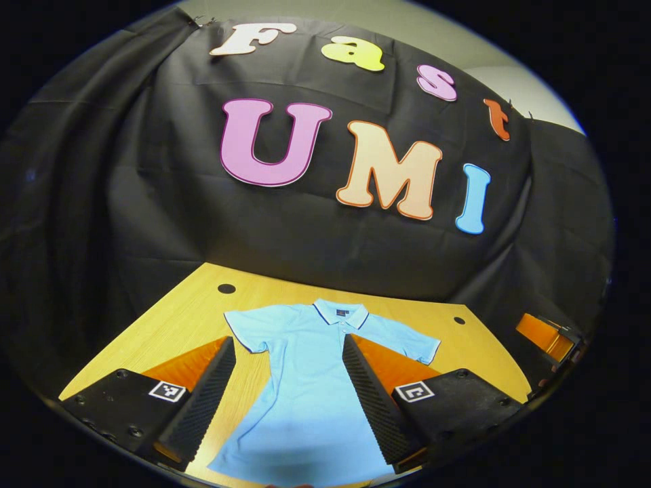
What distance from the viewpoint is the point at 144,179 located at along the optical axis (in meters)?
0.493

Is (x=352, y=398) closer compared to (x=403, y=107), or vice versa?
(x=352, y=398)

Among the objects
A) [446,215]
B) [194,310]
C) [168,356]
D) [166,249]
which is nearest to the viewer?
[168,356]

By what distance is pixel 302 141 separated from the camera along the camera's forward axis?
1.810ft

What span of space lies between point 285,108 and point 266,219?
0.391 meters

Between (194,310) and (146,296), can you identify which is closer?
(194,310)

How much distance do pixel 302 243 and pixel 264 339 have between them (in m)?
0.345

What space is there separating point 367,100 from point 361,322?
0.745 meters

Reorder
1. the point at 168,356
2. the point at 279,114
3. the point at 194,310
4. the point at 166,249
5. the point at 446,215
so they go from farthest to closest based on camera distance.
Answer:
the point at 446,215 > the point at 166,249 > the point at 279,114 > the point at 194,310 > the point at 168,356

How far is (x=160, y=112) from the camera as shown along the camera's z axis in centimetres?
42.8

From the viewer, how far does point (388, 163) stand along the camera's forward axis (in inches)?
23.22

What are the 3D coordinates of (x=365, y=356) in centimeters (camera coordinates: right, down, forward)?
(2.8, 7.8, 11.6)

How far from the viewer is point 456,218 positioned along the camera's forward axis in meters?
0.661

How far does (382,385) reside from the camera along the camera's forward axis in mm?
83

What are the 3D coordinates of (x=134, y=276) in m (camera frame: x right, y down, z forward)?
(-0.692, 0.133, 0.560)

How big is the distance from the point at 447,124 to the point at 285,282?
84.8 centimetres

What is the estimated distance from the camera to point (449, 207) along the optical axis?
64.8 centimetres

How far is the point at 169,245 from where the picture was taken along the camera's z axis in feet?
1.911

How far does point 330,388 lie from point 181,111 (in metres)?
0.917

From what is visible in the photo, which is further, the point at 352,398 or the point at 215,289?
the point at 215,289

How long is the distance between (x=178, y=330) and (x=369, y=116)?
808 millimetres

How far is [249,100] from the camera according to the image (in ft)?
1.588

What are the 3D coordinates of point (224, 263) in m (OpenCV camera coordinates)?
(-0.334, 0.076, 0.664)
